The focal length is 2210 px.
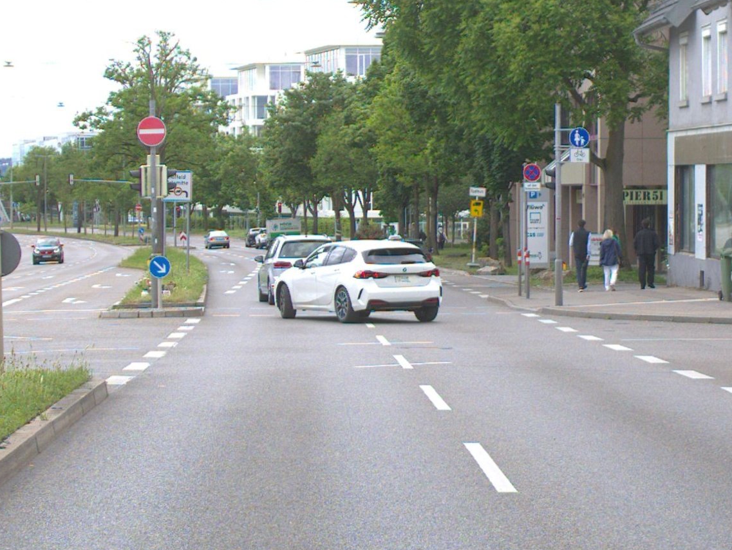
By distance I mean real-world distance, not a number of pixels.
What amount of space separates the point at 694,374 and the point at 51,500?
13.2 m

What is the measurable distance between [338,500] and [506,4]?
157 ft

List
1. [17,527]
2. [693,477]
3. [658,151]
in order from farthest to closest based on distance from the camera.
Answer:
[658,151]
[693,477]
[17,527]

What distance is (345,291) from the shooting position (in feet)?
131

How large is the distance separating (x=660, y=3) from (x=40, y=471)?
4733 centimetres

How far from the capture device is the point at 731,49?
49.4 m

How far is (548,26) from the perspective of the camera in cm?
6038

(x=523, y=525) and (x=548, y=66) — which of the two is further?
(x=548, y=66)

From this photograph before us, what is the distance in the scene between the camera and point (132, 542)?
1094 cm

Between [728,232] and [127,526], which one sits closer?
[127,526]

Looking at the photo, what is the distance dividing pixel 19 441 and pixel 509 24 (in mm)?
47313

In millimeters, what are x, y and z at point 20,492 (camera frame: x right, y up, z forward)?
(-2015, -1259, 12862)

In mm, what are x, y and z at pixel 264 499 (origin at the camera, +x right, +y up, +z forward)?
(-582, -1286, 12729)

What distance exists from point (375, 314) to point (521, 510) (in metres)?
26.4

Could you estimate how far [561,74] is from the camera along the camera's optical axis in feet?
195

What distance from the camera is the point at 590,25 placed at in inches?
2278

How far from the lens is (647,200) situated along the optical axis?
74.7 metres

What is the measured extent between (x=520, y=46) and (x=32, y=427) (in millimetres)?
45029

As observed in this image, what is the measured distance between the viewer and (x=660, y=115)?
200ft

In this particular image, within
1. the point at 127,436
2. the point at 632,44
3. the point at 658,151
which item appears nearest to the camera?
the point at 127,436

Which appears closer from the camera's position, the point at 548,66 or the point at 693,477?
the point at 693,477

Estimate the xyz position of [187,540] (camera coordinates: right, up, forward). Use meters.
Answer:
(-0.90, -1.33, 11.12)

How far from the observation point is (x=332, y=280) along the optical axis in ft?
132
